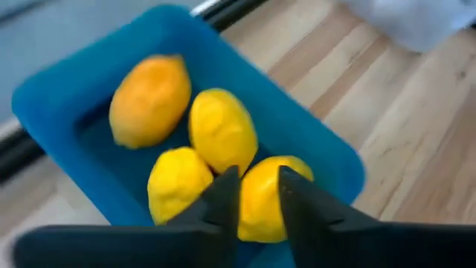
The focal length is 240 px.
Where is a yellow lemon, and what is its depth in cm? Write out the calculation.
Location: (151, 99)
Edge pixels: (123, 144), (178, 56)
Apparent span = sqrt((178 - 123)^2 + (144 - 56)^2) = 104 px
Physical span: about 7.7 cm
Distance from the camera = focal length * physical span / apparent span = 240 * 7.7 / 104 = 17.8 cm
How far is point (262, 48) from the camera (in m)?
0.254
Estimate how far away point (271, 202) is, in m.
0.149
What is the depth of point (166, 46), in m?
0.192
